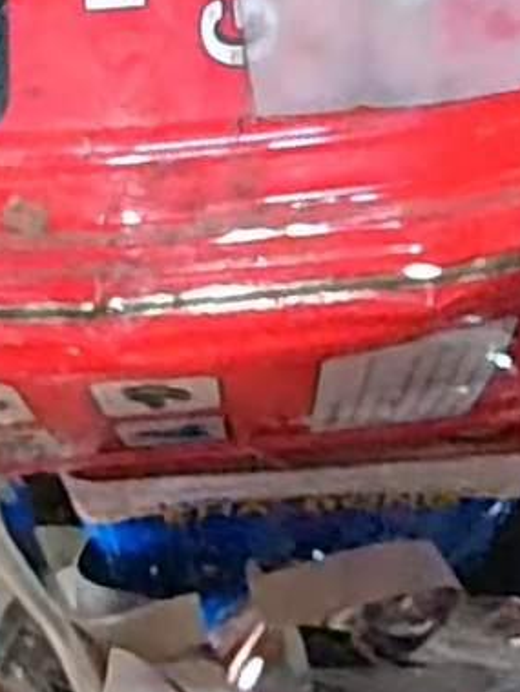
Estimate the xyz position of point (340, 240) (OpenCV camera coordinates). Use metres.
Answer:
(0.023, -0.031, 0.352)

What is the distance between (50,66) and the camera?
1.226 ft

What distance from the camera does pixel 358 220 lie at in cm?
35.3

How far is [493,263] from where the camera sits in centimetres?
34.2

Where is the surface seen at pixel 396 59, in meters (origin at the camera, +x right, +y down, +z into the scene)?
(0.043, -0.089, 0.369)

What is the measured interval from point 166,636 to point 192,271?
1.021 feet

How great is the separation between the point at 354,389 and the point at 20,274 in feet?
0.644

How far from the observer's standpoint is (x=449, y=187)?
0.352m

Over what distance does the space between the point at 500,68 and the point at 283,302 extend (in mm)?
98

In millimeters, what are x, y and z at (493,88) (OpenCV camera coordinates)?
(70, -77, 360)

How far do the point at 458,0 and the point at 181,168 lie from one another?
102 mm

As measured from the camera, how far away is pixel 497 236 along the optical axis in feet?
1.129

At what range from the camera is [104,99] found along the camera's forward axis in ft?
1.222

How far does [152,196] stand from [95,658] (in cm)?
34.2

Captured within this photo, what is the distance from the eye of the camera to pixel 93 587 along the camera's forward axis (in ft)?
2.248

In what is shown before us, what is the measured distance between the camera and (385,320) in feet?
1.135

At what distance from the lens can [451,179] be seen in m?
0.352

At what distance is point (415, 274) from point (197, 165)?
0.244ft
